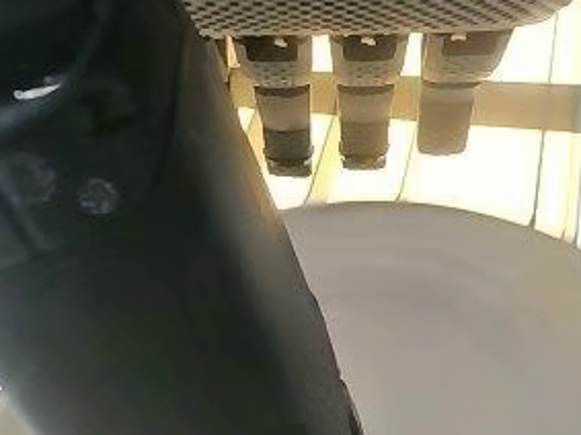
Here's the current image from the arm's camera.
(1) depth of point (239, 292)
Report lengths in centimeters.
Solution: About 6.5 cm.
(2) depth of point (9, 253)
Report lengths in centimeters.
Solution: About 5.7 cm.
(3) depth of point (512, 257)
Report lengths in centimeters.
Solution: About 20.2 cm.
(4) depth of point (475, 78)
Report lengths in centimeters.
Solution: About 12.8 cm.
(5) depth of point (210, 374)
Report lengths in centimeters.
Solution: About 6.6 cm.
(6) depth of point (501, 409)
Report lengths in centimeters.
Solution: About 18.7 cm.
